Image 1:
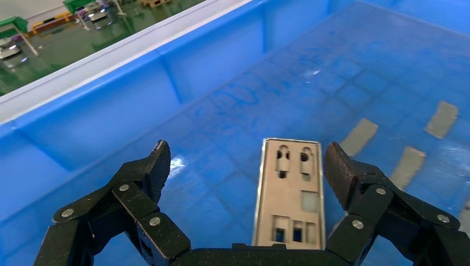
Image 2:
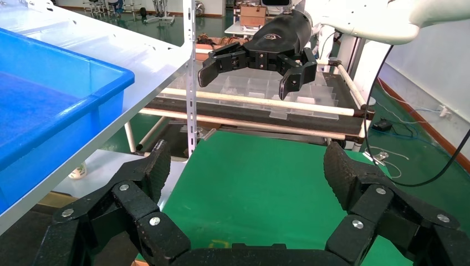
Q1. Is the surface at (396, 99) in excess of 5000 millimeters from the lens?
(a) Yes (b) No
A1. (b)

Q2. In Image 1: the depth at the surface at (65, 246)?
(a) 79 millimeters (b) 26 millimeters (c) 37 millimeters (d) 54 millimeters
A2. (a)

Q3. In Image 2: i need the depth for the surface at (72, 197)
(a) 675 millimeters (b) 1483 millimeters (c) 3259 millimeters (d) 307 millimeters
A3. (a)

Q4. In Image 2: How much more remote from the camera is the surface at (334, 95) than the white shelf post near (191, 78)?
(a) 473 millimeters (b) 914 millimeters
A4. (a)

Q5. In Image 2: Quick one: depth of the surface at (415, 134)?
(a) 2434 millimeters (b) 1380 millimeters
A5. (a)

